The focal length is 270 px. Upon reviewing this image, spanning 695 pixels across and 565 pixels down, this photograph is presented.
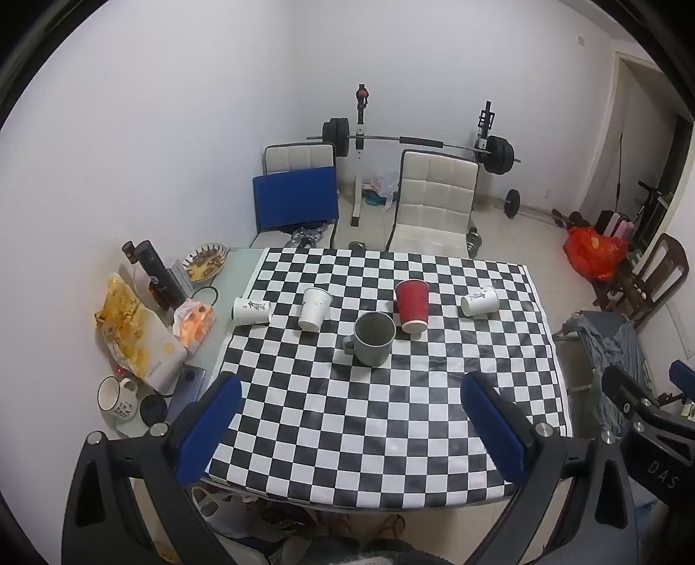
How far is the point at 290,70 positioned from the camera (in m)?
1.31

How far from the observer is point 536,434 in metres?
0.07

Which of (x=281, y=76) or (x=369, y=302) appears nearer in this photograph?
(x=369, y=302)

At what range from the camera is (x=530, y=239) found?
193.7 cm

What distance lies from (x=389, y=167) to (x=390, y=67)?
0.88 m

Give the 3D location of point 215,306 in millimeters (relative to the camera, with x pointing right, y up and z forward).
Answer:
(-358, -30, 656)

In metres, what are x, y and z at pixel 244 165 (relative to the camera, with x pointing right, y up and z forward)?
(-0.481, 0.598, 1.064)

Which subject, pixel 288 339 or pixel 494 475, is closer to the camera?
pixel 494 475

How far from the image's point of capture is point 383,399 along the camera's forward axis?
0.50 metres

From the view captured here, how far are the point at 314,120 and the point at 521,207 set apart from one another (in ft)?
6.95

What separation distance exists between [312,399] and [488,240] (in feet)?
6.33

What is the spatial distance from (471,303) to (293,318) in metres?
0.42

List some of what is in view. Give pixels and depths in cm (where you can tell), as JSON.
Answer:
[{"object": "white mug", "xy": [116, 398]}, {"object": "white paper cup", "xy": [315, 309], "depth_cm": 58.1}, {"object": "barbell rack", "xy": [417, 142], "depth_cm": 164.3}, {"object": "red paper cup", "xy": [413, 307], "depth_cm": 56.7}, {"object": "checkered tablecloth", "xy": [369, 413], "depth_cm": 48.0}, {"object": "bowl", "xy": [205, 262], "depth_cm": 75.0}]

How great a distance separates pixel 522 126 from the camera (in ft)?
5.26

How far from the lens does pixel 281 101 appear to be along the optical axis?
129.9 cm

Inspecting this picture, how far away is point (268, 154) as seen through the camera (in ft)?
4.00

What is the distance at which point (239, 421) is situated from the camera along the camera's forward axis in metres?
0.46

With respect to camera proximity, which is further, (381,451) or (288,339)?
(288,339)
